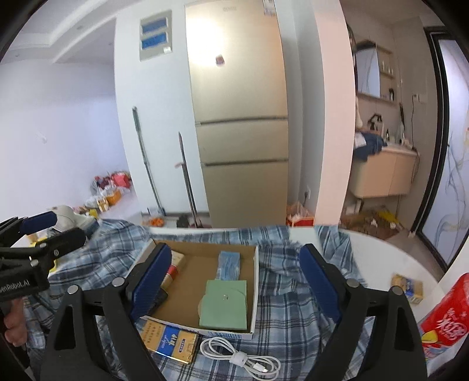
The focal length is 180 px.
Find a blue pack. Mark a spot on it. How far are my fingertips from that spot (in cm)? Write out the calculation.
Where the fingertips would meet: pixel (235, 245), depth ≈ 12.9 cm
Blue pack: pixel (229, 265), depth ≈ 32.3 cm
Ahead = object depth − fingertip depth = 32.3 − 12.9 = 19.4 cm
Right of the fingertips ≈ -0.9 cm
Down from the fingertips ≈ 9.6 cm
Total distance = √(ahead² + right² + down²) = √(19.4² + (-0.9)² + 9.6²) = 21.7 cm
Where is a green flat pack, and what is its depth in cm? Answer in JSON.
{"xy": [224, 305], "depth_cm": 24.5}
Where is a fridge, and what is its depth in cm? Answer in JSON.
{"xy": [240, 117], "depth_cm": 91.2}
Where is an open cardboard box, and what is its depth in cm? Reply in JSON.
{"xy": [205, 264], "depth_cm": 35.9}
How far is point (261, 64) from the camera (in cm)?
76.4
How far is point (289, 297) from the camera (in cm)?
26.6
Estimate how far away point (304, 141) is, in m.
1.384
